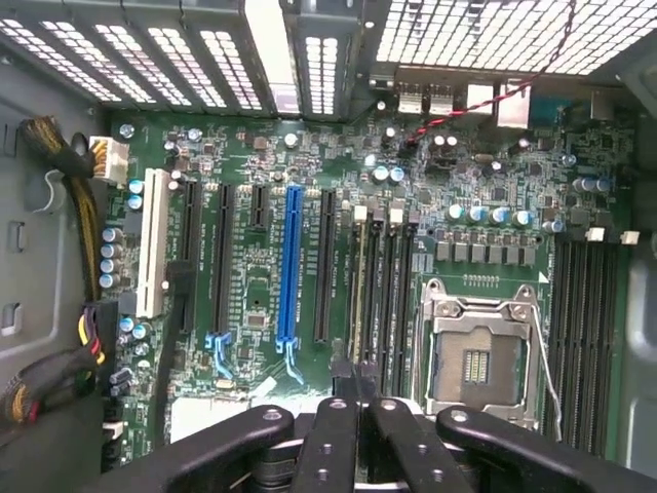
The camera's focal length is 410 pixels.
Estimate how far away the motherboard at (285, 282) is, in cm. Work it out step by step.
Actual size ≈ 27.5 cm
Endpoints: (104, 287), (554, 275)
Size in the image = √((554 − 104)² + (287 − 275)²) = 450 px
Distance = focal length × actual size / size in the image = 410 × 27.5 / 450 = 25.1 cm
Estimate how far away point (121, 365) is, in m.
0.25
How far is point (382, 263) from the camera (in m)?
0.25
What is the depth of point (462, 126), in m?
0.24
